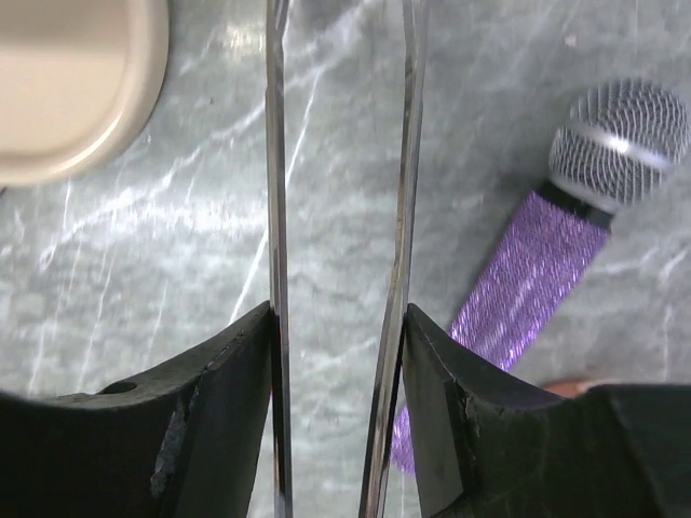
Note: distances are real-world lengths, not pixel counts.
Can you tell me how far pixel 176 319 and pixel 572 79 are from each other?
25.0 cm

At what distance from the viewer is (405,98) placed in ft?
0.67

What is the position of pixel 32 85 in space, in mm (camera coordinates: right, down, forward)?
(-150, -80, 196)

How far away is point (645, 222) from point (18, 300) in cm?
36.3

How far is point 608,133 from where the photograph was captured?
0.551 ft

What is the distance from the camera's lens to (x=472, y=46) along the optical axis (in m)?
0.19

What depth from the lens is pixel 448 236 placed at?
0.761 feet

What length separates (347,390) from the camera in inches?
10.92

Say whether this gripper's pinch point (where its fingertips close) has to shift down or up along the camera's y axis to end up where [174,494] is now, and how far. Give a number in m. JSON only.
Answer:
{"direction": "down", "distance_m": 0.021}

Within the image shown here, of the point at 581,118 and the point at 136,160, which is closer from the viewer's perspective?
the point at 581,118

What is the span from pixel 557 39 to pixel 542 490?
206mm

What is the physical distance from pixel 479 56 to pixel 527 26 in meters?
0.02

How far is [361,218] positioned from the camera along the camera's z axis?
22.8 cm

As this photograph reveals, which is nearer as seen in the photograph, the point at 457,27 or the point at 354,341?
the point at 457,27

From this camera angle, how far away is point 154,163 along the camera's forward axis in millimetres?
217

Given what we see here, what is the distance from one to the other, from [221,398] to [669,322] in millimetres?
274

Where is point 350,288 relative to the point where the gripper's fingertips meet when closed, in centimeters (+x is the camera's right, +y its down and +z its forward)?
(0.3, 0.0, 9.7)

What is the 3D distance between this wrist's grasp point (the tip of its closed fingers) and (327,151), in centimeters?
9.7

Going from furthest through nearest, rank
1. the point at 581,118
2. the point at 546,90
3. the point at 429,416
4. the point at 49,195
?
the point at 49,195 > the point at 546,90 > the point at 581,118 > the point at 429,416

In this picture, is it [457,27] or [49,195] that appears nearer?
[457,27]

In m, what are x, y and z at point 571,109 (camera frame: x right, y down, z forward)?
(0.097, -0.066, 0.187)

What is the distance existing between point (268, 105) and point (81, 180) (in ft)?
0.36

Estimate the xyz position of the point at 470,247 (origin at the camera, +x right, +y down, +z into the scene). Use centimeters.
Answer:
(6.4, -0.5, 23.4)

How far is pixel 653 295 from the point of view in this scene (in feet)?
0.81

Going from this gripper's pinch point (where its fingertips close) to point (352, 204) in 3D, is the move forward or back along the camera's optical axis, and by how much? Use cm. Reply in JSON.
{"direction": "forward", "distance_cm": 7.6}

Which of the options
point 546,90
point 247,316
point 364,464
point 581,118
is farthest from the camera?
point 364,464

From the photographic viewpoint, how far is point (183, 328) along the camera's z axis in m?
0.26
